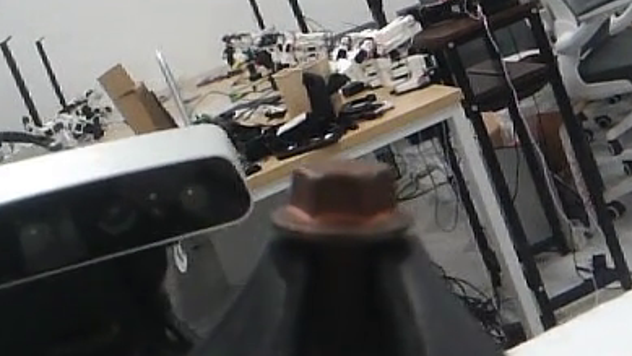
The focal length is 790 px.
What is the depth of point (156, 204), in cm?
20.3
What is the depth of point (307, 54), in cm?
289.2
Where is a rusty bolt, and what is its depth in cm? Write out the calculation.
Position in the image: (340, 199)
Endpoints: (290, 198), (397, 201)
Size in the image = sqrt((397 - 290)**2 + (201 - 198)**2) = 107 px
True size ~ 1.5 cm
Distance = focal length * true size / size in the image = 790 * 1.5 / 107 = 11.1 cm
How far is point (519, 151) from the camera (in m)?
2.393
